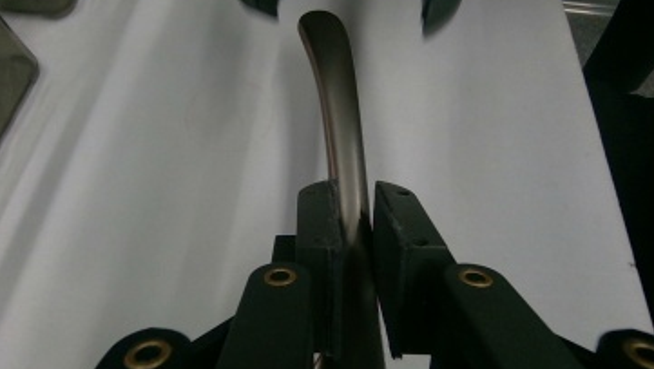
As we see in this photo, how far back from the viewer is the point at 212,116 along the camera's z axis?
0.173 meters

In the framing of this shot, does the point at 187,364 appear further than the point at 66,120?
No

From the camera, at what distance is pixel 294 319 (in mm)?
59

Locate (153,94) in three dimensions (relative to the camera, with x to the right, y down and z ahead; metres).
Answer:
(-0.080, -0.041, 0.178)

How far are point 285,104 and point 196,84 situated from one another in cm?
4.3

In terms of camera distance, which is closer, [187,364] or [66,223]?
[187,364]

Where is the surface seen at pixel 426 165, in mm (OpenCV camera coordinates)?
(42, -8, 166)

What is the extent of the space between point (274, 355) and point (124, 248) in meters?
0.115

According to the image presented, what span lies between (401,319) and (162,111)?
144 millimetres

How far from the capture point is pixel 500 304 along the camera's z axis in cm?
6.2

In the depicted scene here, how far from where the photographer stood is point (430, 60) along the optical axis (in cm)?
19.3

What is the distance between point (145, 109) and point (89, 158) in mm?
32

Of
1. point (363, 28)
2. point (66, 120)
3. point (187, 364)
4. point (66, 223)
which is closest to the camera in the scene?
point (187, 364)

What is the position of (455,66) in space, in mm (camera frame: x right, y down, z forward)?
(62, -58, 192)

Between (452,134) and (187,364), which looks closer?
(187,364)

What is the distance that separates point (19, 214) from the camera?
5.87 inches

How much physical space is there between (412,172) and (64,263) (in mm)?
139

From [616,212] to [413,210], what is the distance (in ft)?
0.400

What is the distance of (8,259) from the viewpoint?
14.1 cm

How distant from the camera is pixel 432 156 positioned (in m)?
0.168

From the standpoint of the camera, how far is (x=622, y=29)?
36.6 centimetres

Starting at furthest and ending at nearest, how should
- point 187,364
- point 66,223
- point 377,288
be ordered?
point 66,223, point 377,288, point 187,364

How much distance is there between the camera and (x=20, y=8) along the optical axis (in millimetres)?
191
